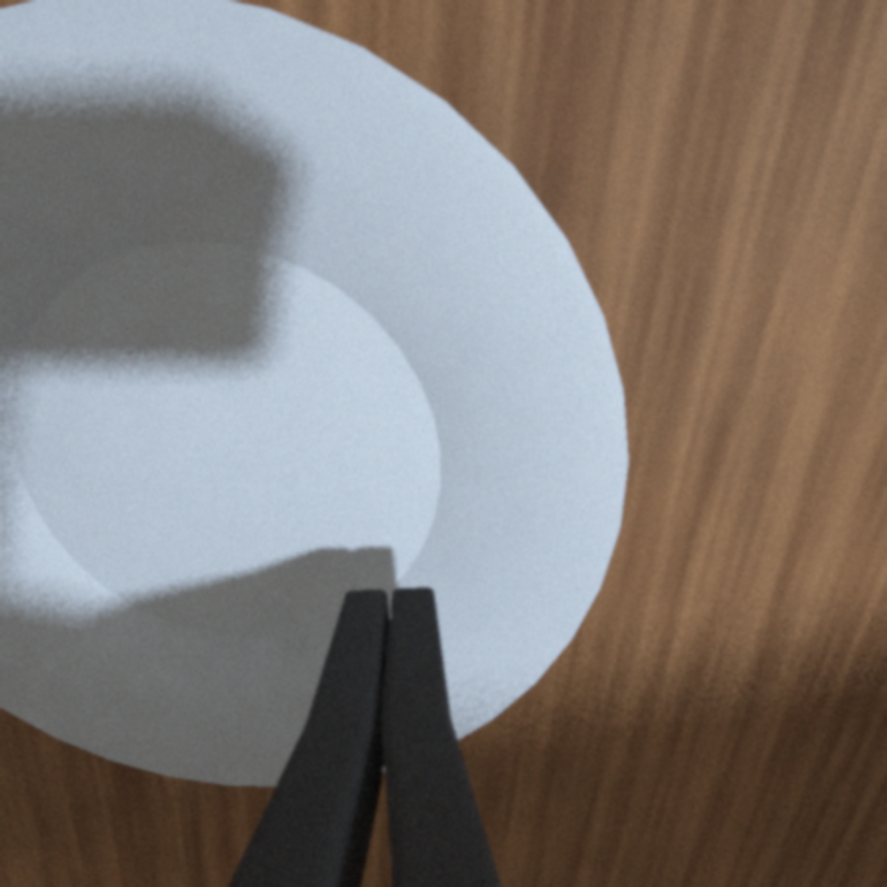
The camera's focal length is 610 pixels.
[INFO] horizontal and vertical fingertip correction for the plate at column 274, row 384 (cm; positive means right and down): -2.2, -3.8
[INFO] horizontal and vertical fingertip correction for the surface at column 537, row 764 (cm; positive means right and down): 3.3, 6.1
[INFO] horizontal and vertical fingertip correction for the surface at column 171, row 72 (cm; positive means right and down): -2.9, -8.7
[INFO] horizontal and vertical fingertip correction for the surface at column 68, row 784 (cm; use signs: + is right and down): -8.9, 7.3
[INFO] forward reach from the gripper tips to the plate (cm): 2.1
[INFO] fingertip advance needed to reach the surface at column 171, row 72 (cm): 1.4
